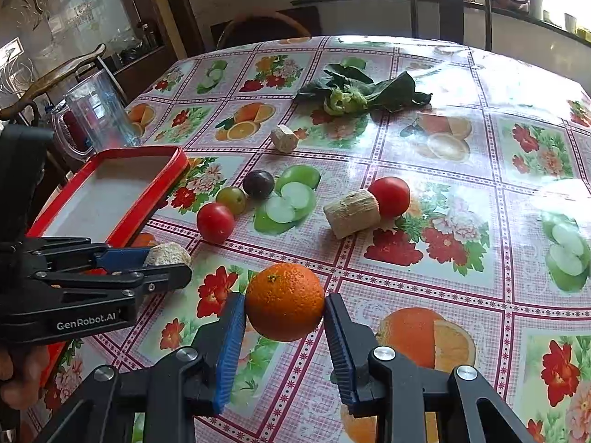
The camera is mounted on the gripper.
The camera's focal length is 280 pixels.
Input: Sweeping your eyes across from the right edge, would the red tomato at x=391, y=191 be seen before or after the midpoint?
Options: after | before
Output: before
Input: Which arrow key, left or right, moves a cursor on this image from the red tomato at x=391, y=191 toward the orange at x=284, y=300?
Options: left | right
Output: left
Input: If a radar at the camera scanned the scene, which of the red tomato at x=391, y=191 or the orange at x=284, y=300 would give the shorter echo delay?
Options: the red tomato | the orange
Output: the orange
